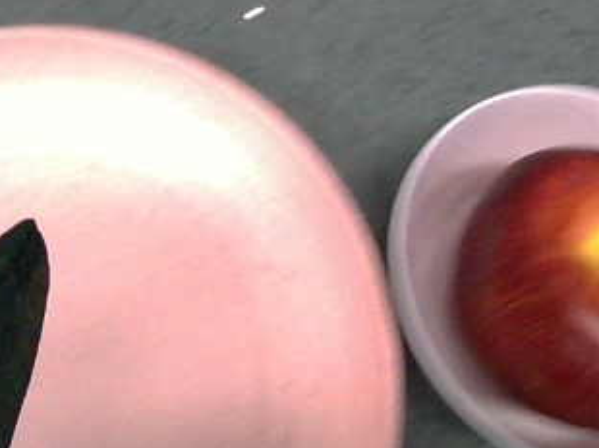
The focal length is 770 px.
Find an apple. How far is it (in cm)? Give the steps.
Position in the image: (572, 302)
Endpoints: (578, 425), (594, 150)
Apparent size = sqrt((594 - 578)^2 + (425 - 150)^2) = 275 px
Real size ≈ 7.4 cm
Distance = focal length * real size / apparent size = 770 * 7.4 / 275 = 20.7 cm
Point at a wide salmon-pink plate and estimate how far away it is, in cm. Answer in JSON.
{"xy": [211, 420], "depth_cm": 23.1}
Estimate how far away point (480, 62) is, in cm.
31.2
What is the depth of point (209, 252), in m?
0.254
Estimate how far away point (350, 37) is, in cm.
31.0
